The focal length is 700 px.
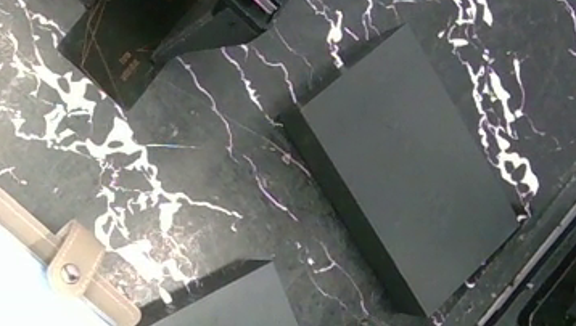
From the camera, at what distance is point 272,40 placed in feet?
1.460

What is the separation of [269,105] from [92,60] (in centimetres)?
11.4

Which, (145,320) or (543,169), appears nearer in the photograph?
(145,320)

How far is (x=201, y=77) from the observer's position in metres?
0.417

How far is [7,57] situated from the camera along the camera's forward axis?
35.7cm

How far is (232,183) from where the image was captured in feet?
1.381

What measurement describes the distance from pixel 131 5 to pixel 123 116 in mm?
63

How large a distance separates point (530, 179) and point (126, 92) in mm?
313

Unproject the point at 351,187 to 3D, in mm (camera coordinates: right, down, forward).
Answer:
(36, 15, 435)

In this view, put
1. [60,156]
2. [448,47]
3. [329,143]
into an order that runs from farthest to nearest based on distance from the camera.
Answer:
[448,47] → [329,143] → [60,156]

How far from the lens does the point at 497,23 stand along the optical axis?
1.791ft

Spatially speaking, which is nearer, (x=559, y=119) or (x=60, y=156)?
(x=60, y=156)

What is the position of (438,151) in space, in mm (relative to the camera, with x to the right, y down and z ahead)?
(92, -6, 473)

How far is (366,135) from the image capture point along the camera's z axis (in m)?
0.444

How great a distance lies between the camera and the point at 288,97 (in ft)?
1.469

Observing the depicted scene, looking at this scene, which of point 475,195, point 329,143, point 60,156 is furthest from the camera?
point 475,195

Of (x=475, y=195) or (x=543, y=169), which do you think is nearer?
(x=475, y=195)

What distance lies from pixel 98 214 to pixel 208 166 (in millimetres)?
74

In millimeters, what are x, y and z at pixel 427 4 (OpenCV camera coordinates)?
(90, -106, 513)

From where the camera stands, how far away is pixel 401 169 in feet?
1.496

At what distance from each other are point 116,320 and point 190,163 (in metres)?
0.108

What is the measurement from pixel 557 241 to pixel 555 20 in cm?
16.5

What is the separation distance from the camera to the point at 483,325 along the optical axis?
1.708 ft
